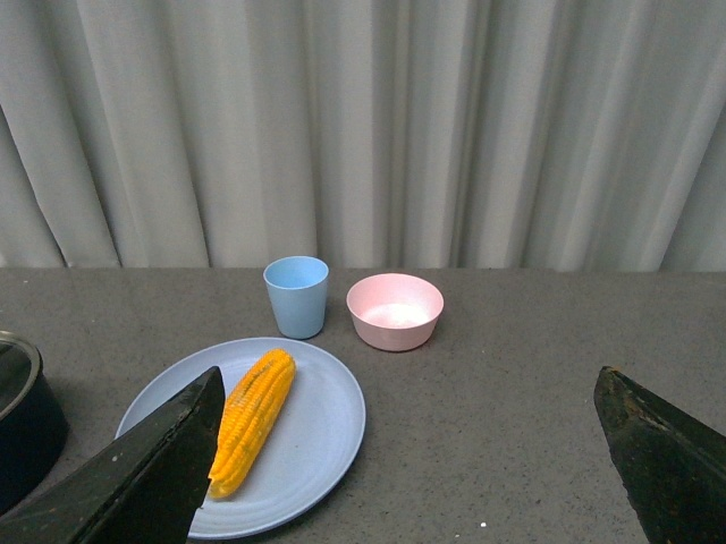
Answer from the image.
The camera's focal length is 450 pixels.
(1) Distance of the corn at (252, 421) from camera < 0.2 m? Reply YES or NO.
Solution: NO.
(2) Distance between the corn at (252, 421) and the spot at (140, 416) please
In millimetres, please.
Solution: 120 mm.
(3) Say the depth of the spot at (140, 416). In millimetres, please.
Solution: 425 mm.
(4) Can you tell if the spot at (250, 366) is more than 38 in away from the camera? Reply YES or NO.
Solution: NO.
